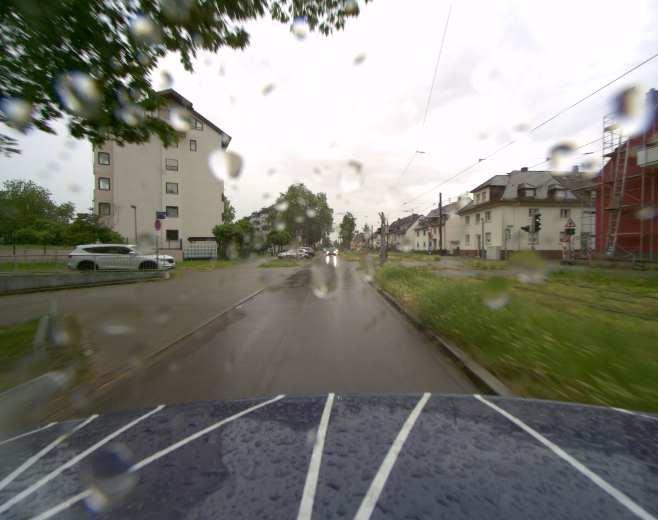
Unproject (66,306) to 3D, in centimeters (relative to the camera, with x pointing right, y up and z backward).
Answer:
(-770, -134, -842)

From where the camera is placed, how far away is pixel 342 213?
53.0 m

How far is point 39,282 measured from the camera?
12921mm

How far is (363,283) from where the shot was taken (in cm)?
1333

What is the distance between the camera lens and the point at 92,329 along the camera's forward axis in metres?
6.13

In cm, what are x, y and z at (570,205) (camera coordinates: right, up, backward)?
(2864, 645, -3315)

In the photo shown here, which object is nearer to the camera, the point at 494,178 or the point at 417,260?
the point at 417,260

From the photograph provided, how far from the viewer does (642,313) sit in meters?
7.22

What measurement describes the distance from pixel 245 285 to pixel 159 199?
87.3 feet

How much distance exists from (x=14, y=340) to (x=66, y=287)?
10.4 m

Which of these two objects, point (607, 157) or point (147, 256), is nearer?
point (147, 256)

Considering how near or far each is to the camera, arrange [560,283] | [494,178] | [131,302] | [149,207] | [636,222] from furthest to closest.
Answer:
[494,178]
[149,207]
[636,222]
[560,283]
[131,302]

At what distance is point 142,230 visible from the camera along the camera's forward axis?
31982 millimetres

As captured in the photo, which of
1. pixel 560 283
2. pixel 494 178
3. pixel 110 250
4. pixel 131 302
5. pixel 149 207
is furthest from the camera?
pixel 494 178

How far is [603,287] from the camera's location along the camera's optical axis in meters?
11.2

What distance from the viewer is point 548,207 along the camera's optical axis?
33109mm

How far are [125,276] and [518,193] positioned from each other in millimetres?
39495

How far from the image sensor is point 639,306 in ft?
27.0

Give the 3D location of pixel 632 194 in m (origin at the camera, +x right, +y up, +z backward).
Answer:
(22.22, 4.82, -20.43)

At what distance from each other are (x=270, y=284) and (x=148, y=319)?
6.34 metres

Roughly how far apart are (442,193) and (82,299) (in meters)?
51.7

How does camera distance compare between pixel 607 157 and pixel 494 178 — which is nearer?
pixel 607 157

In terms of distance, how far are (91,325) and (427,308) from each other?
7.28 metres
